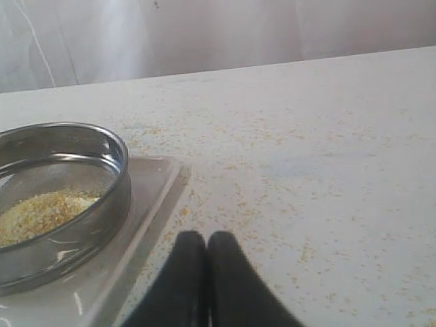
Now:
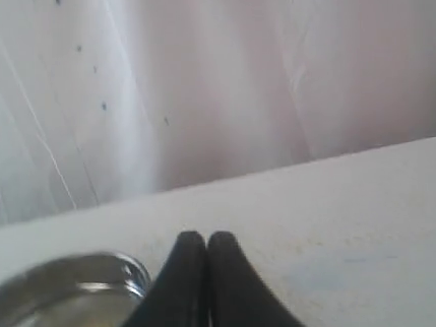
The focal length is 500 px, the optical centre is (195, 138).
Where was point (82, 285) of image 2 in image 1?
[58, 154]
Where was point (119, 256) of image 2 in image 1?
[98, 130]
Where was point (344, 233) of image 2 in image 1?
[326, 129]
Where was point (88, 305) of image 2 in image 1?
[62, 171]
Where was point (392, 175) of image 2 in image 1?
[383, 80]
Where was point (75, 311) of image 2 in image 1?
[49, 177]
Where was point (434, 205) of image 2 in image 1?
[420, 111]
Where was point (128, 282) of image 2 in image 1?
[105, 156]
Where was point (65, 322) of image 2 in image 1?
[38, 187]
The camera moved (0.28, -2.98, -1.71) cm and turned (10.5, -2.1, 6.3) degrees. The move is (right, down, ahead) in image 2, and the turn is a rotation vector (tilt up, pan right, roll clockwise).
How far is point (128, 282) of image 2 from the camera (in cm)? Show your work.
Same point in image 1: (105, 156)
Lens distortion: small
With the camera's turn undone = (105, 156) rotated by (-10.5, 2.1, -6.3) degrees = (129, 258)
Shift in y = 258 - 282 = -24 px
Pixels from centre = 258 - 138 = 120 px
Depth = (focal length · move down - pixels from centre · move ahead) / shift = (500 · (-2.98) - 120 · (-1.71)) / (-24) = (-1490 - (-205.2)) / (-24) = -1284.8 / (-24) = 53.5 cm
